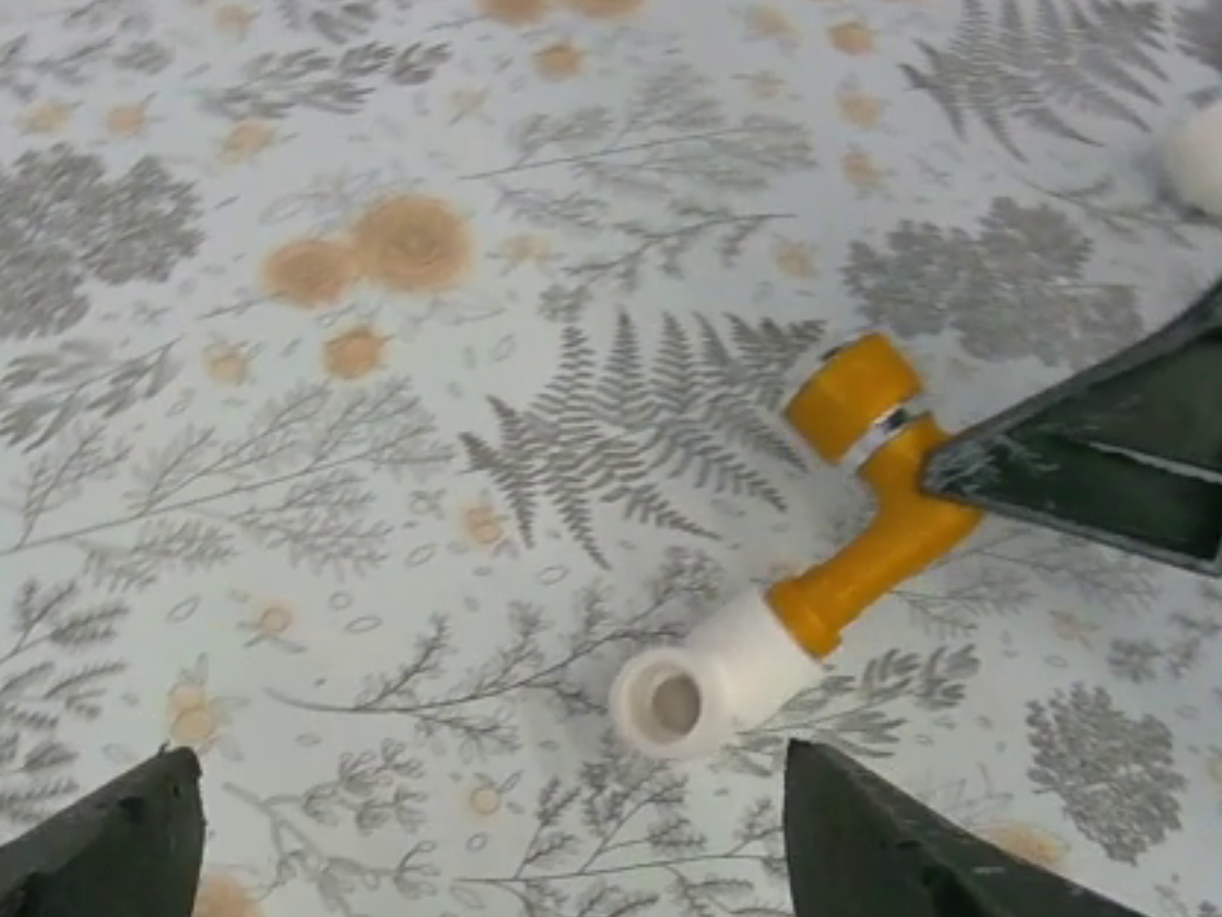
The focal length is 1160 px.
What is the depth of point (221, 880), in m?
0.342
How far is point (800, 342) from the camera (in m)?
0.447
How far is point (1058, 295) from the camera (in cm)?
47.6
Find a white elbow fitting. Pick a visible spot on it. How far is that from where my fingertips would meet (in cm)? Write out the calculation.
Where the fingertips would meet: pixel (492, 784), depth ≈ 14.9 cm
White elbow fitting: pixel (682, 700), depth ≈ 35.8 cm
Forward = object depth - fingertip depth = 35.8 - 14.9 = 20.9 cm
Right of the fingertips ≈ 5.6 cm
Down from the fingertips ≈ 0.2 cm
Total distance = sqrt(forward^2 + right^2 + down^2) = sqrt(20.9^2 + 5.6^2 + 0.2^2) = 21.6 cm
